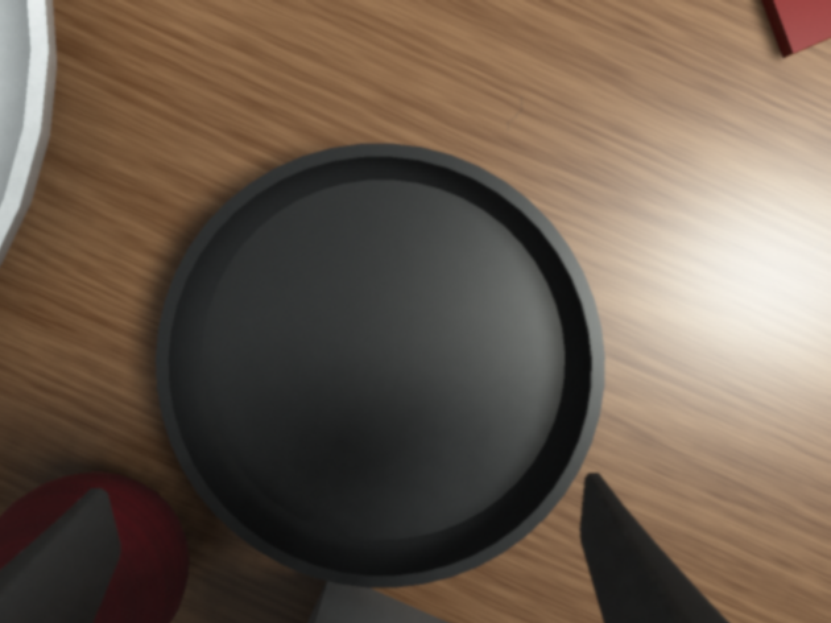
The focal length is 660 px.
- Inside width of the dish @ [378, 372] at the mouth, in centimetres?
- 9 centimetres
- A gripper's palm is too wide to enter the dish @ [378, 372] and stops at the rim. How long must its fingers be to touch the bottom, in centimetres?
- 1 centimetre
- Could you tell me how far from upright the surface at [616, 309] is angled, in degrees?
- 90°
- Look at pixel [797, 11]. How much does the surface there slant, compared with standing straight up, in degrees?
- 90°
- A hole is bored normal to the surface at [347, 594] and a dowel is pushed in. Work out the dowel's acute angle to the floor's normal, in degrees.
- 90°
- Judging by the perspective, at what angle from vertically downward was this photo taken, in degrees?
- 5°
